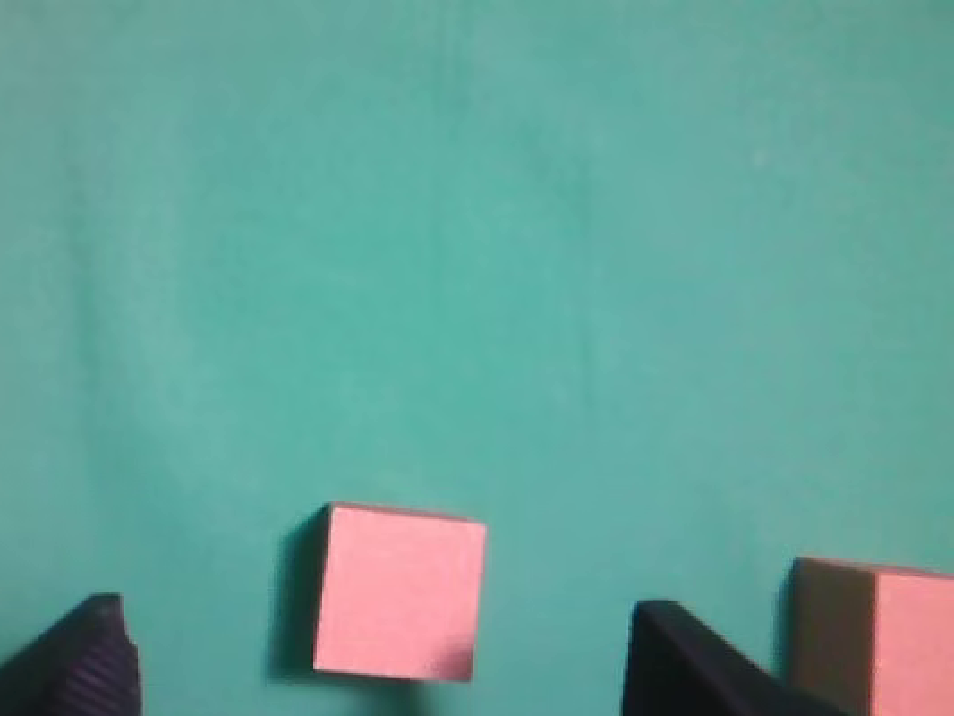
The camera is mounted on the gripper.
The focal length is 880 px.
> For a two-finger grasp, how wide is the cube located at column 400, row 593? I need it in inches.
About 1.1 inches.
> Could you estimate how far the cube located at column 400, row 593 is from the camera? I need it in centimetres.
Somewhere near 15.8 centimetres.
